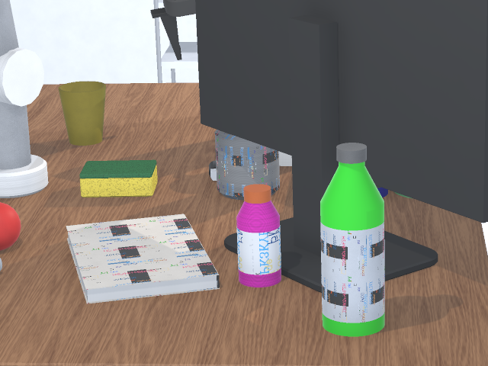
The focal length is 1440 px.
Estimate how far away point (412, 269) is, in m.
1.615
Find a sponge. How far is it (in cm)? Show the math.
Location: (118, 178)
Endpoints: (80, 179), (156, 178)
Size in pixels = sqrt((156 - 80)^2 + (179 - 178)^2) = 76 px
Physical size: about 10.1 cm
Distance from the camera = focal length * physical size / size in pixels = 1440 * 10.1 / 76 = 191.4 cm
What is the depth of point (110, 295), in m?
1.569
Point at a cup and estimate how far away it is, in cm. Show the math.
Location: (84, 111)
Endpoints: (81, 81), (81, 145)
Size in pixels = 145 - 81 = 64 px
Physical size: about 10.2 cm
Distance from the camera = focal length * physical size / size in pixels = 1440 * 10.2 / 64 = 229.5 cm
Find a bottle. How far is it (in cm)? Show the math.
Location: (352, 248)
Endpoints: (351, 142), (353, 336)
Size in pixels = sqrt((353 - 351)^2 + (336 - 142)^2) = 194 px
Physical size: about 19.7 cm
Distance from the camera = focal length * physical size / size in pixels = 1440 * 19.7 / 194 = 146.2 cm
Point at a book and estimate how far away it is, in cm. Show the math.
Location: (139, 258)
Endpoints: (74, 265), (204, 250)
Size in pixels = sqrt((204 - 74)^2 + (265 - 250)^2) = 131 px
Physical size: about 14.9 cm
Distance from the camera = focal length * physical size / size in pixels = 1440 * 14.9 / 131 = 163.8 cm
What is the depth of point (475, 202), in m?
1.455
